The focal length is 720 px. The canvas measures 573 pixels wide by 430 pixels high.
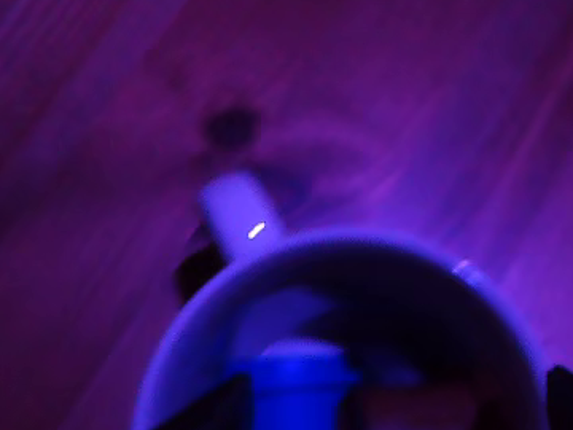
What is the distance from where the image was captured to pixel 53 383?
21.6 cm

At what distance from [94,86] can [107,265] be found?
2.37 inches

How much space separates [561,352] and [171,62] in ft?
0.522

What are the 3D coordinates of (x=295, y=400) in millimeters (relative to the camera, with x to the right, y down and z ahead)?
(2, 40, 155)

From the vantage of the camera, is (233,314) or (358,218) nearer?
(233,314)

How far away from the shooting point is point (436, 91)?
0.808 feet

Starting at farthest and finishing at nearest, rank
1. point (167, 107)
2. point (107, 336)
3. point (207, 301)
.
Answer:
point (167, 107)
point (107, 336)
point (207, 301)

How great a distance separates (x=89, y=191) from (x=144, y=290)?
3.6cm

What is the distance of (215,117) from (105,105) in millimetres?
35

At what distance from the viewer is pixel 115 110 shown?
0.242 metres

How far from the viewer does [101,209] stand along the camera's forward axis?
0.760ft

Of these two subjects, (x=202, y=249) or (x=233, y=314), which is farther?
(x=202, y=249)

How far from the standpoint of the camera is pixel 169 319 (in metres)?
0.222

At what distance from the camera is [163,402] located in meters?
0.141

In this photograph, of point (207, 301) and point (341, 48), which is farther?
point (341, 48)

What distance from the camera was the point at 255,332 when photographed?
0.173m

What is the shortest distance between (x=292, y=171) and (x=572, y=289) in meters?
0.100

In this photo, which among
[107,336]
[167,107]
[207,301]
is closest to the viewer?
[207,301]

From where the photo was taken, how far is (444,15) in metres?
0.255

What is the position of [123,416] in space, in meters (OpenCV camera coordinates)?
(-0.047, 0.058, 0.213)

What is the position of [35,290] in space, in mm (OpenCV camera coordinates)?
(-74, 23, 224)

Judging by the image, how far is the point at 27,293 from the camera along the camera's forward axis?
0.733 ft

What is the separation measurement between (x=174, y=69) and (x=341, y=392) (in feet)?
0.436
